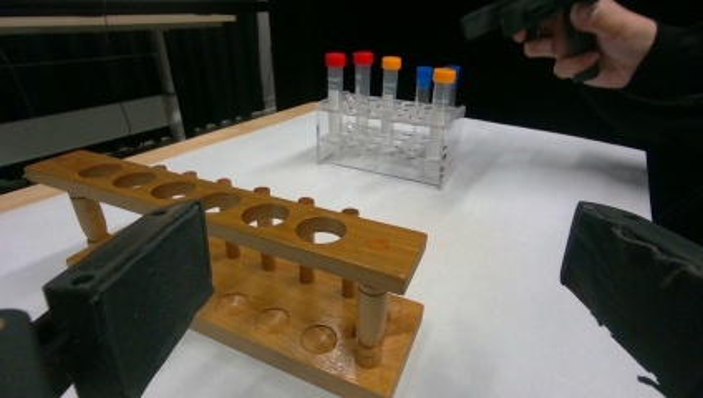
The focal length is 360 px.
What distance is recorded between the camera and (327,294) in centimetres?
22.6

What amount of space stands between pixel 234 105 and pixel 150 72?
2.160ft

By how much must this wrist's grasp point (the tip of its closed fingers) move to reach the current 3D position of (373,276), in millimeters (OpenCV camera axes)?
(-1, 22, 26)

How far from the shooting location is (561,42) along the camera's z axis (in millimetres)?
362

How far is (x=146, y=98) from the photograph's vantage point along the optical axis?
1.645m

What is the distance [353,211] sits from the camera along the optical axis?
0.654 ft

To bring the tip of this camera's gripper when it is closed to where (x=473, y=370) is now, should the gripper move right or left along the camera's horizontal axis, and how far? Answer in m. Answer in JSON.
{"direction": "right", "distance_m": 0.057}

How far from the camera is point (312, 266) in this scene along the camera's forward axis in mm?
151

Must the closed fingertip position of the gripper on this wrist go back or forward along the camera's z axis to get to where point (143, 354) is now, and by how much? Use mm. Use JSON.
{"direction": "back", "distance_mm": 50}

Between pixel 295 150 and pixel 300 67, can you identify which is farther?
pixel 300 67

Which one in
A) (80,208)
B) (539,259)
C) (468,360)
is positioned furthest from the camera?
(539,259)

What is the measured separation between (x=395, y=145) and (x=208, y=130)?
2328mm

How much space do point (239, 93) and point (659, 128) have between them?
2554mm

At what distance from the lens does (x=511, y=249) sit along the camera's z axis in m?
0.294

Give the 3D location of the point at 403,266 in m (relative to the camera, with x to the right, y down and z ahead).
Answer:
(0.020, 0.026, 0.141)

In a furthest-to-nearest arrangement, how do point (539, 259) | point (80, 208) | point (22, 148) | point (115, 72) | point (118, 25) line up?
point (115, 72), point (22, 148), point (118, 25), point (539, 259), point (80, 208)

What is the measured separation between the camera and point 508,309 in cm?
23.6

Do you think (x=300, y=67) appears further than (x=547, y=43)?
Yes

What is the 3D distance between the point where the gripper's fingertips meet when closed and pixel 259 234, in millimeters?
68

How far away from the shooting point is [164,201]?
18.4cm

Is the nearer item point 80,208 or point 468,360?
point 468,360

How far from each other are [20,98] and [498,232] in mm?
2064

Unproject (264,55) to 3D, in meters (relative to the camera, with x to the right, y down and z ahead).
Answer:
(-0.641, -1.063, 2.647)

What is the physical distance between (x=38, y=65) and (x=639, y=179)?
7.026 feet

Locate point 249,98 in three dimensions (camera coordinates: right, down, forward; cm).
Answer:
(-75.4, -74.8, 266.2)

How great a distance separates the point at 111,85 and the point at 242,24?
966 mm

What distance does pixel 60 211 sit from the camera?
33.6 centimetres
